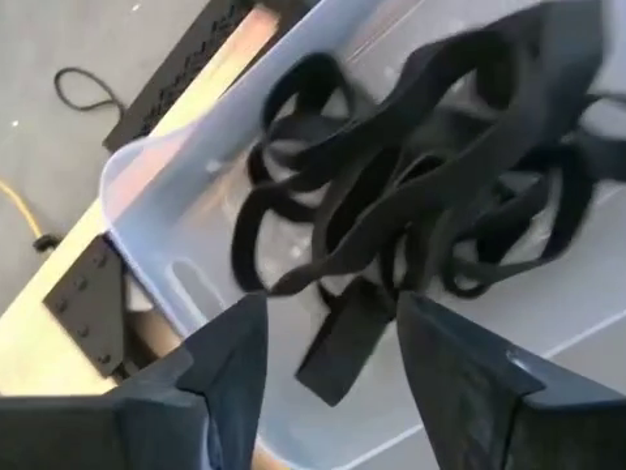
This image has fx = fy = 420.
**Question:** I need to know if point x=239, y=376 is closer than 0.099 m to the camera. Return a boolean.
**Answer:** True

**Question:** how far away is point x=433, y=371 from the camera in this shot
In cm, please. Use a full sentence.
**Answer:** The z-distance from the camera to point x=433, y=371 is 8.5 cm.

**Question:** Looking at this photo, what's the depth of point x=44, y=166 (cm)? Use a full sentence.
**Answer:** Relative to the camera, point x=44, y=166 sits at a depth of 125.7 cm.

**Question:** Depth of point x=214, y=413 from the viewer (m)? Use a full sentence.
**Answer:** In this image, the depth of point x=214, y=413 is roughly 0.059 m.

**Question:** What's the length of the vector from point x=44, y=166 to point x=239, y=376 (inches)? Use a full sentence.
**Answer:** Measured point to point, point x=44, y=166 and point x=239, y=376 are 57.3 in apart.

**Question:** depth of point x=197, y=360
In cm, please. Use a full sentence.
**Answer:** Point x=197, y=360 is at a depth of 6.8 cm.

